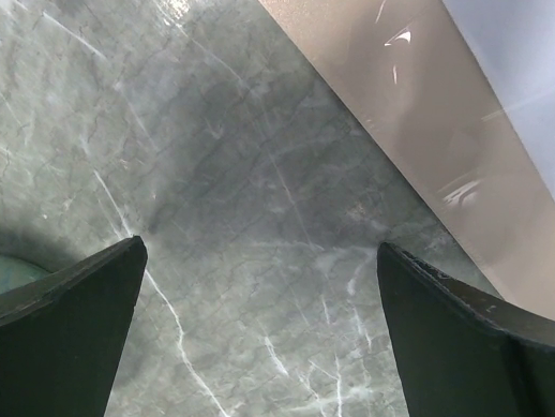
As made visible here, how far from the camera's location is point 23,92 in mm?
135

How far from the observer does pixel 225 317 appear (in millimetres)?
183

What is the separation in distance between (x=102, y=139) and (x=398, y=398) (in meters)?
0.172

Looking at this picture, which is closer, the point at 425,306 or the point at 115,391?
the point at 425,306

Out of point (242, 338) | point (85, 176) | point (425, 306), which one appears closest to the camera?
point (425, 306)

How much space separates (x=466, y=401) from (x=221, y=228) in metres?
0.098

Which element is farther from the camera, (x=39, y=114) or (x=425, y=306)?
(x=39, y=114)

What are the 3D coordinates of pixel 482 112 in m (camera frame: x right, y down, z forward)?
(0.059, -0.028, 0.119)

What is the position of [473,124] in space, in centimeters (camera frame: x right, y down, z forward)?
(5.7, -2.4, 12.1)

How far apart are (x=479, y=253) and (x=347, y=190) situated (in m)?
0.052

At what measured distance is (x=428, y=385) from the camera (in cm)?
10.2

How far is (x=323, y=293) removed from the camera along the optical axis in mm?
167

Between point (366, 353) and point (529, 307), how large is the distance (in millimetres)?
67

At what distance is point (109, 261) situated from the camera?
0.397 feet

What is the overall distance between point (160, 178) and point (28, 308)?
0.228 feet

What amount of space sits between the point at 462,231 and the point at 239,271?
83 millimetres

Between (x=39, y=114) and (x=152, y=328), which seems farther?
(x=152, y=328)

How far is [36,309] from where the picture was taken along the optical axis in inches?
3.37

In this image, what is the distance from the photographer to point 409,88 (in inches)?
4.65

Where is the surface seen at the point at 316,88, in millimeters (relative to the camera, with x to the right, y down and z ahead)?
(11, -35, 122)

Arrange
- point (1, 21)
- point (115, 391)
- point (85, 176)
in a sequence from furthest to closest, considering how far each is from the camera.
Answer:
1. point (115, 391)
2. point (85, 176)
3. point (1, 21)

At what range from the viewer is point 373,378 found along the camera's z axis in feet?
0.632

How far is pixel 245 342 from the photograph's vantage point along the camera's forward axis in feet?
0.623
